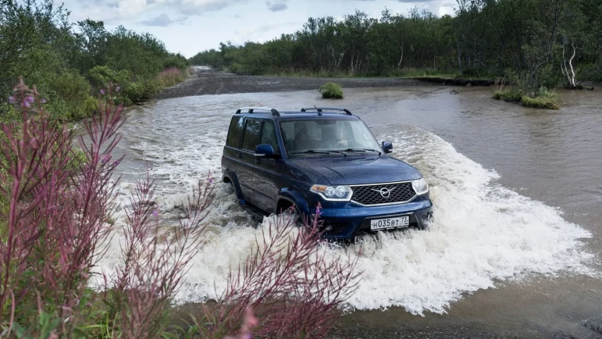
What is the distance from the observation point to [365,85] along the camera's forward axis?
51848 millimetres

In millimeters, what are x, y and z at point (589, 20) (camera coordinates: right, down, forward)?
(26968, -13885, 48282)

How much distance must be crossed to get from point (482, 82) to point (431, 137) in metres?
32.1

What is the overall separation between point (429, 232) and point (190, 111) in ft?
83.3

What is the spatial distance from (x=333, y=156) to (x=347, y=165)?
550mm

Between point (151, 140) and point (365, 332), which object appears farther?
point (151, 140)

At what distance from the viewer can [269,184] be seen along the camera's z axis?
7.96 metres

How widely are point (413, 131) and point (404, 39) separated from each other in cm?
5463

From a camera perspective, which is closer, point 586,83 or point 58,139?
point 58,139

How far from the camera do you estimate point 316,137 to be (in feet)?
26.8

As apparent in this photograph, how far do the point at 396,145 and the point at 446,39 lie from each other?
5236 cm

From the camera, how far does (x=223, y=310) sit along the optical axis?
2.11 metres

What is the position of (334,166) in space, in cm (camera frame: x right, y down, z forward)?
(46, -4, 717)

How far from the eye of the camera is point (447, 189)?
1100 cm

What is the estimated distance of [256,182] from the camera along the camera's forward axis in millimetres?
8548

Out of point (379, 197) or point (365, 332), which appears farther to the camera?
point (379, 197)

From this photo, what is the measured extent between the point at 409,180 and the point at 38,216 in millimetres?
5519

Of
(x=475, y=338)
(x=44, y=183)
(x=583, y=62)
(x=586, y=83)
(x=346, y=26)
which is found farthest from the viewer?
(x=346, y=26)

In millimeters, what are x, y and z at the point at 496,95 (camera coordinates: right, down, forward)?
(12550, -4744, 33399)

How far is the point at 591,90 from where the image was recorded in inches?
1391

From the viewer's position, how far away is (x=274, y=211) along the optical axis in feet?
25.5

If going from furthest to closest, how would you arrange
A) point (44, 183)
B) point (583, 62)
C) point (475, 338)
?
1. point (583, 62)
2. point (475, 338)
3. point (44, 183)

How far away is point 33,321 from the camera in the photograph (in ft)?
6.92
